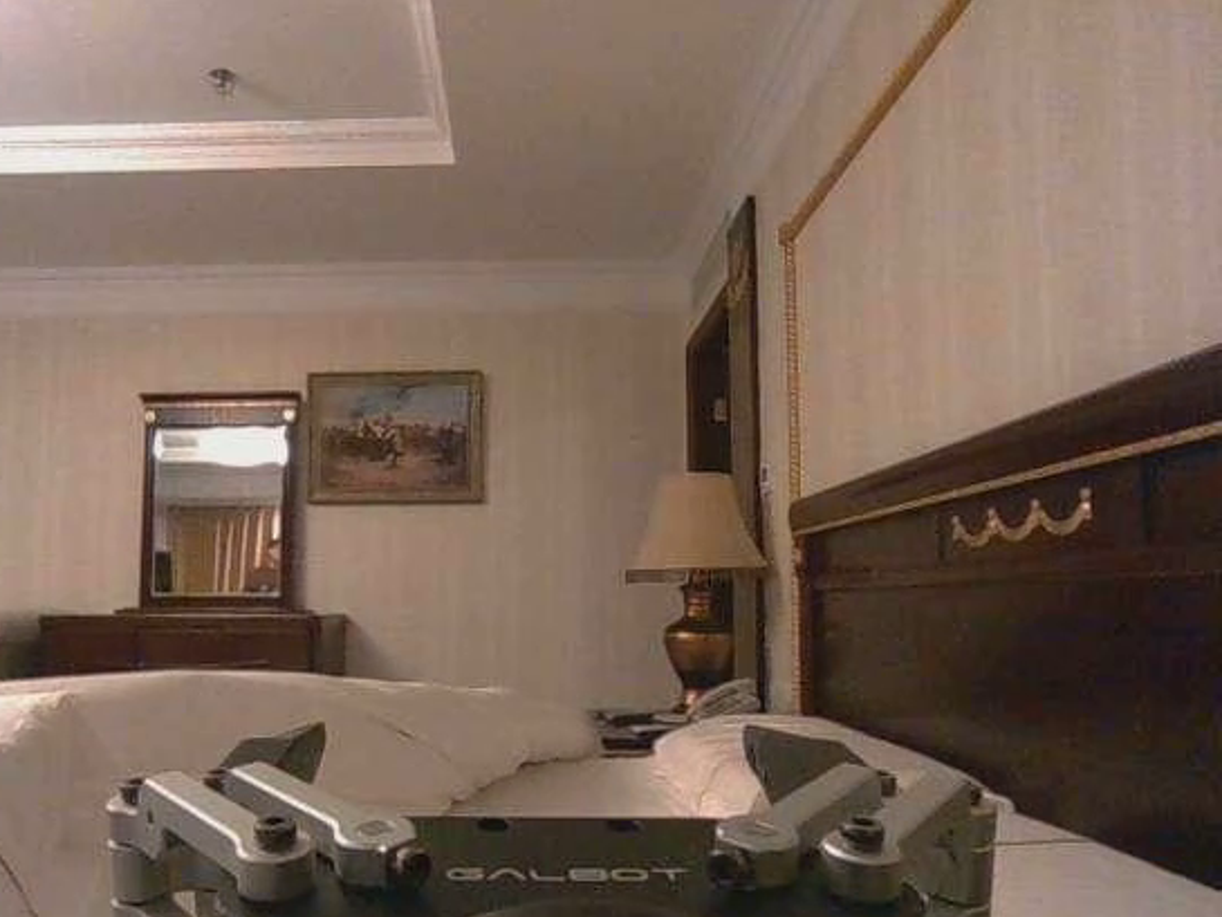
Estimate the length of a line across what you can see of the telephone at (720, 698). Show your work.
True span: about 16.1 cm
Edge pixels: (694, 702), (756, 693)
Apparent span = sqrt((756 - 694)^2 + (702 - 693)^2) = 63 px
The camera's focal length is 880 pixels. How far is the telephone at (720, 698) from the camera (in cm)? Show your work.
Depth = focal length * true span / apparent span = 880 * 16.1 / 63 = 224.9 cm
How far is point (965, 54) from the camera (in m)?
1.431
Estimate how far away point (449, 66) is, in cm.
251.1
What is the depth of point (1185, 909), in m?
0.742
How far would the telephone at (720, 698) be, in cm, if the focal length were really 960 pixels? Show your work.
Depth = focal length * true span / apparent span = 960 * 16.1 / 63 = 245.3 cm
